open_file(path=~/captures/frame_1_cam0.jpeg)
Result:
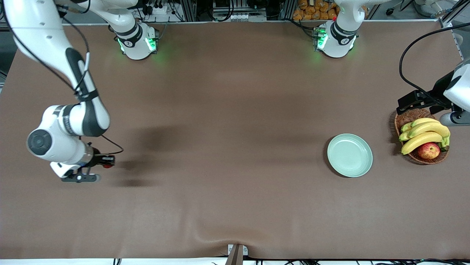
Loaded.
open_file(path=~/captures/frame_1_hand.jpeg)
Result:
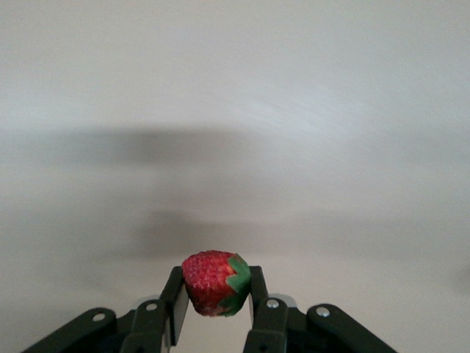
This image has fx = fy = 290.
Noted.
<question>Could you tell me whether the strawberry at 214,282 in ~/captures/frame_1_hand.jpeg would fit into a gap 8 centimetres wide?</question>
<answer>yes</answer>
